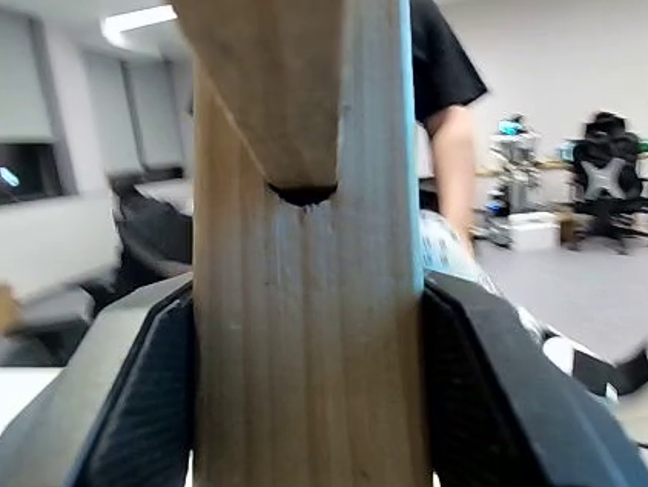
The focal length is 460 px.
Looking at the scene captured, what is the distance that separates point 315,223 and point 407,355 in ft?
0.089

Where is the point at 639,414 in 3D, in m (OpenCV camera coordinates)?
(0.196, 0.107, 0.303)

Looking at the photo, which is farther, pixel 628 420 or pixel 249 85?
pixel 628 420

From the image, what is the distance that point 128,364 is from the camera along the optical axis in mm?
63

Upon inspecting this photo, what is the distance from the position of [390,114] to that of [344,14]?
1.62 inches

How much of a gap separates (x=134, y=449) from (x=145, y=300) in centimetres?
2.8

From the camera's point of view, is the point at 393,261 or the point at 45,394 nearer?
the point at 45,394

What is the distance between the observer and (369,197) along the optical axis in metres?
0.081

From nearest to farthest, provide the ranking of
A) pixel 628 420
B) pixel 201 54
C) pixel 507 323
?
pixel 201 54
pixel 507 323
pixel 628 420

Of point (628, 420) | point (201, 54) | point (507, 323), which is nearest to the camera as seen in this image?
point (201, 54)

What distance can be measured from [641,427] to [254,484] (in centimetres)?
31.6

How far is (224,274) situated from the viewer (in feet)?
0.261

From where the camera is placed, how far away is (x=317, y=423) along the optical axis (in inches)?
3.04

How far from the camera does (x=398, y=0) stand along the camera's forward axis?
0.087 metres

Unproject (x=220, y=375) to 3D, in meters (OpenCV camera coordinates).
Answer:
(-0.018, 0.023, 0.078)

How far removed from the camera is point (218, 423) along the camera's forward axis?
0.078m

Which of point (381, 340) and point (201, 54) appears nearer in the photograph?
point (201, 54)

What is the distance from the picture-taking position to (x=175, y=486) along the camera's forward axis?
7.2 centimetres

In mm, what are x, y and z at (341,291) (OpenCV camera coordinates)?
(3, 8, 79)

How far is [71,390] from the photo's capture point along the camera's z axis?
0.058 m

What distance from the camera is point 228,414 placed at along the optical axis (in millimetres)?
78

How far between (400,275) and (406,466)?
31 mm
